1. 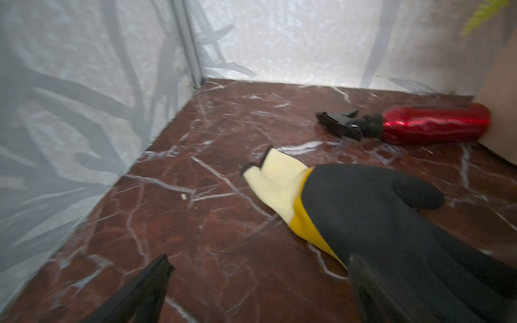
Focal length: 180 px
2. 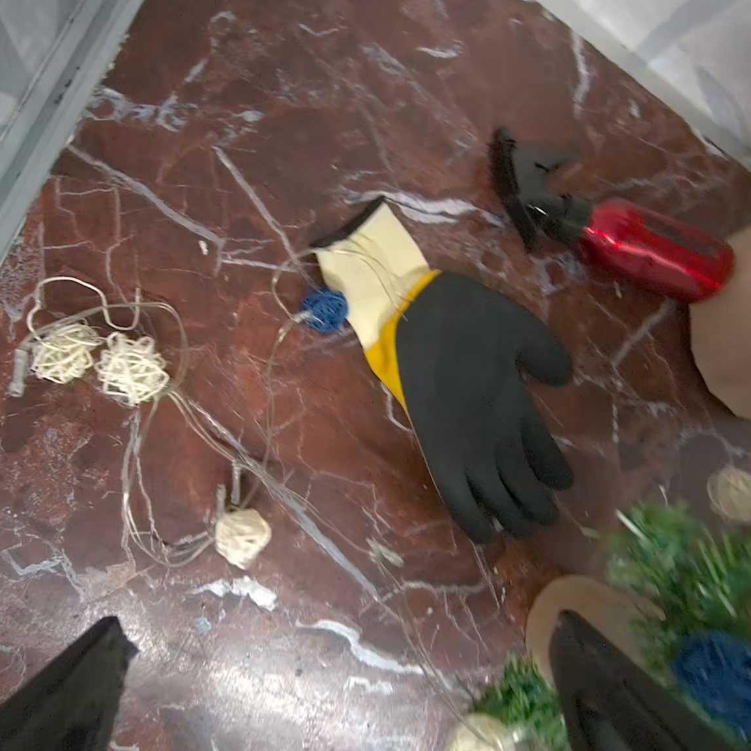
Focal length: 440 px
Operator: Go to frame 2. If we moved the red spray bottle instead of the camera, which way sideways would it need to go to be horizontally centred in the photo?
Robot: Left
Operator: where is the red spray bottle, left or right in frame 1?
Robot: Right
